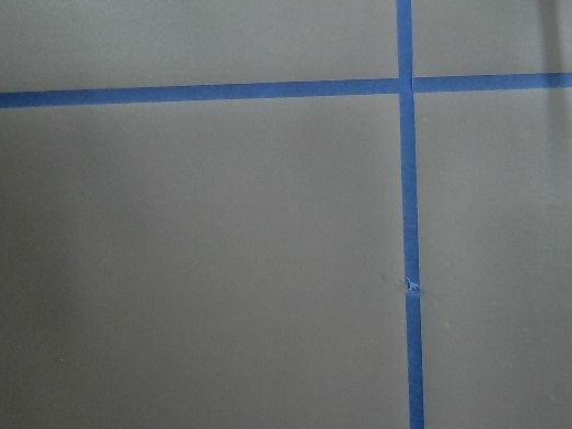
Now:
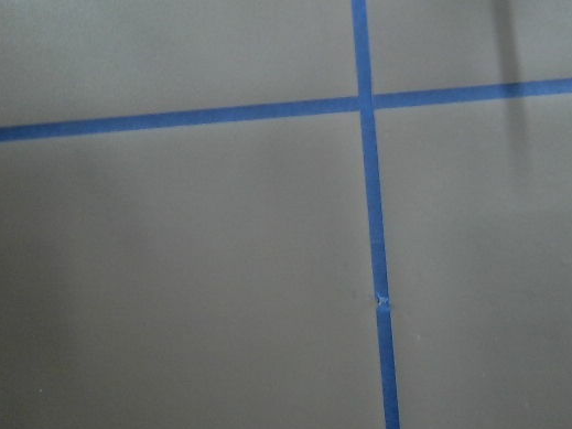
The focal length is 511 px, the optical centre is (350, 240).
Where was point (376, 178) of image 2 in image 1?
[412, 162]
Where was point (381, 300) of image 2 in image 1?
[412, 285]
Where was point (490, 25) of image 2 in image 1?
[536, 13]
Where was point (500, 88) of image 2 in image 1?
[542, 78]
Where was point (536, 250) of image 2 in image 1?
[569, 243]
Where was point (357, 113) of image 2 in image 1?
[396, 95]
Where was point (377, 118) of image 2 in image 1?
[416, 101]
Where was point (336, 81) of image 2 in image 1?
[377, 61]
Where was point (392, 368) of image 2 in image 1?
[419, 355]
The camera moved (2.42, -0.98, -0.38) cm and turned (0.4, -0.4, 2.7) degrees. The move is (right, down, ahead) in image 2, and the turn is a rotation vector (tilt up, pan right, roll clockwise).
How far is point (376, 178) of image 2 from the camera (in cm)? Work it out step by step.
Match in image 1: (412, 162)
Lens distortion: small
With the camera's turn undone = (412, 162) rotated by (-0.4, 0.4, -2.7) degrees = (412, 163)
Disparity in x = 412 − 376 = 36 px
Pixels from centre = 412 − 350 = 62 px
Depth = (focal length × move right − pixels from centre × move ahead) ÷ disparity = (511 × 2.42 − 62 × (-0.38)) ÷ 36 = (1236.62 − (-23.56)) ÷ 36 = 1260.18 ÷ 36 = 35.0 cm
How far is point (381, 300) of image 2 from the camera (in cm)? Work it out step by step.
Match in image 1: (412, 285)
Lens distortion: small
With the camera's turn undone = (412, 285) rotated by (-0.4, 0.4, -2.7) degrees = (418, 286)
Disparity in x = 418 − 381 = 37 px
Pixels from centre = 418 − 350 = 68 px
Depth = (focal length × move right − pixels from centre × move ahead) ÷ disparity = (511 × 2.42 − 68 × (-0.38)) ÷ 37 = (1236.62 − (-25.84)) ÷ 37 = 1262.46 ÷ 37 = 34.1 cm
